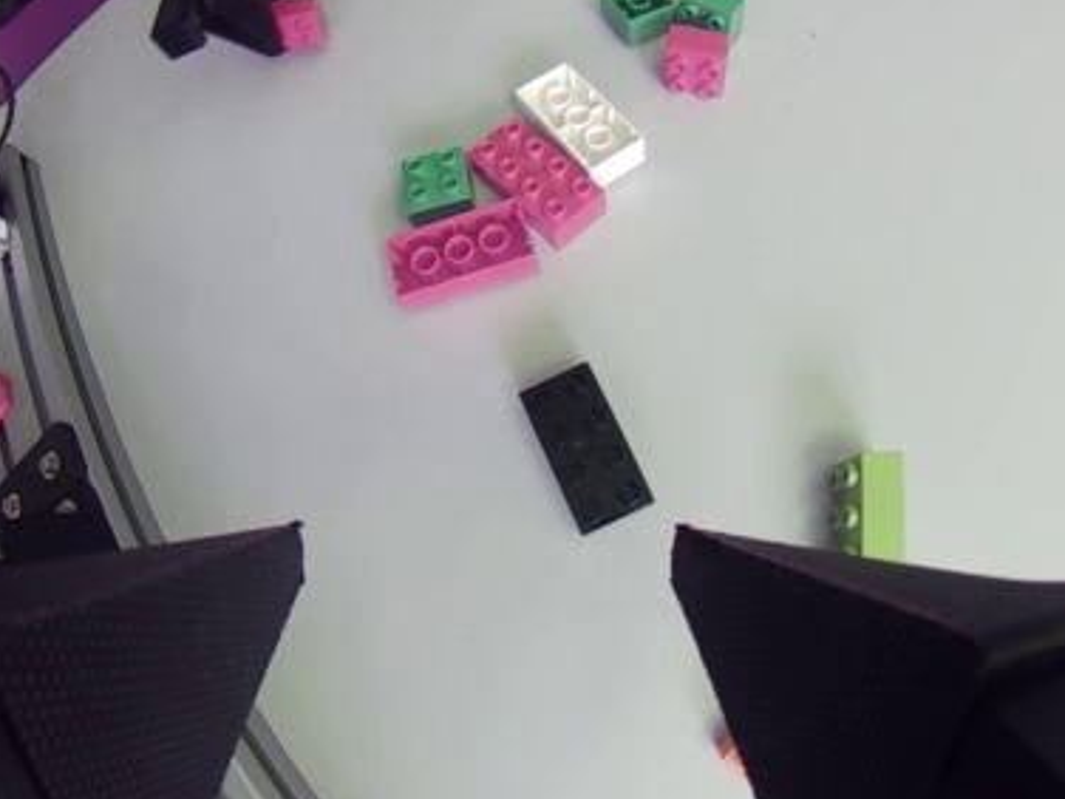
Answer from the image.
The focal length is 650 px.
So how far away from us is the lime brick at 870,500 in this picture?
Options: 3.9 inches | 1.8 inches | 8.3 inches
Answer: 8.3 inches
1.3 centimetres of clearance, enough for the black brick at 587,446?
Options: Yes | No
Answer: No
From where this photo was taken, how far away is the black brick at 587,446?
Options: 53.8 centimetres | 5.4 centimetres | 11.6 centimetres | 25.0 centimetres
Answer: 25.0 centimetres
